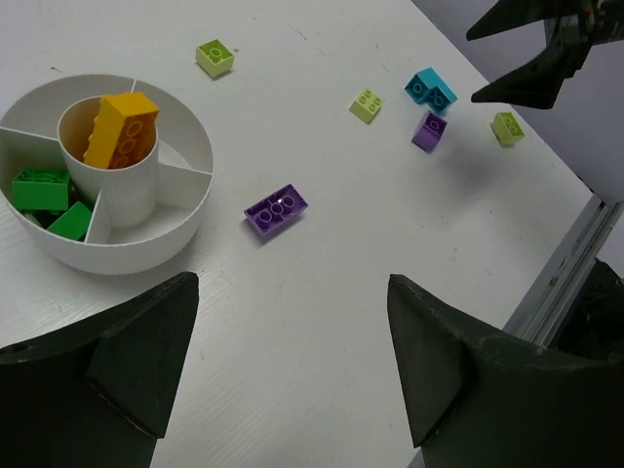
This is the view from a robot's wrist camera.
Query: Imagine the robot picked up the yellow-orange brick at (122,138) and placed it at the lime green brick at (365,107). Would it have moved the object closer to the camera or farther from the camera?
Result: Farther.
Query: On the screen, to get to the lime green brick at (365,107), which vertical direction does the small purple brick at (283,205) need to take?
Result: Up.
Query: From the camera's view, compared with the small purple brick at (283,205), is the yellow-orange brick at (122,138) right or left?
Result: Left.
